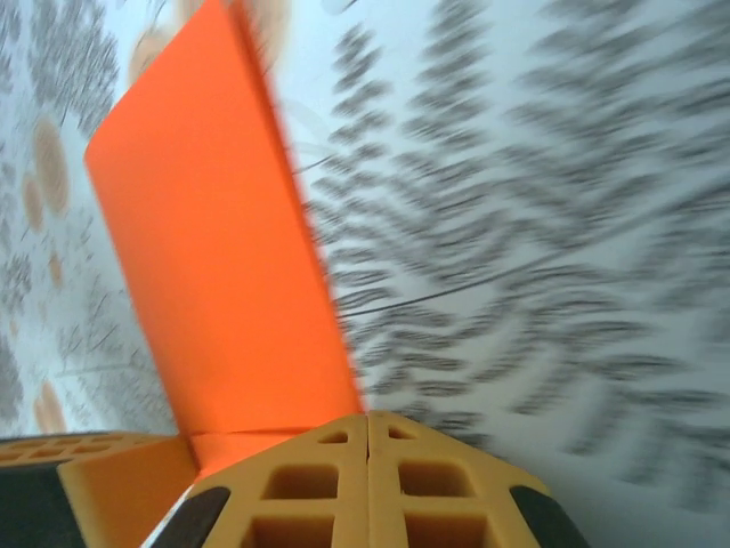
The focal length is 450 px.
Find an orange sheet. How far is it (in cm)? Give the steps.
Location: (186, 159)
Edges: (157, 59), (267, 429)
Size in pixels = √((267 - 157)² + (429 - 59)²) = 386 px
Actual size ≈ 10.5 cm
Distance = focal length × actual size / size in pixels = 450 × 10.5 / 386 = 12.2 cm
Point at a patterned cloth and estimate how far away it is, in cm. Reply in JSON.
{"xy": [513, 164], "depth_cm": 6.5}
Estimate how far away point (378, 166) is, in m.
0.081
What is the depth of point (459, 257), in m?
0.074
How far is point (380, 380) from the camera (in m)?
0.091
